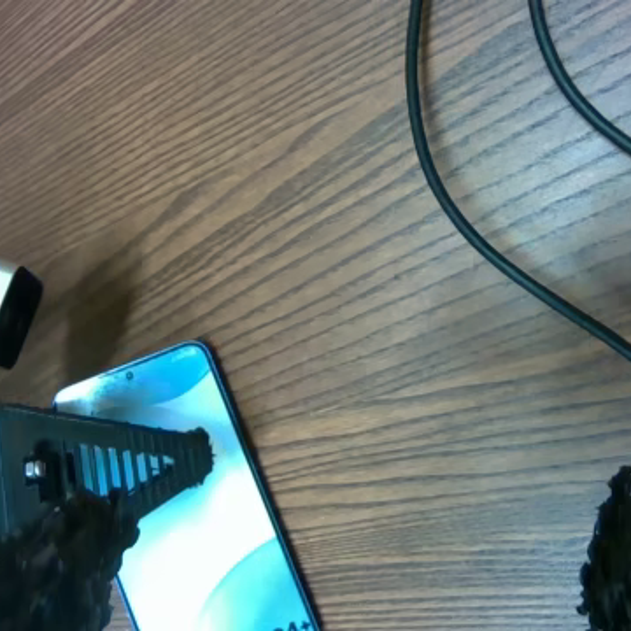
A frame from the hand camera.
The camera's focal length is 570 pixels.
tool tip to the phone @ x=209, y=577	0.227m
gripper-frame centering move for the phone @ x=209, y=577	0.077m left, 0.168m down
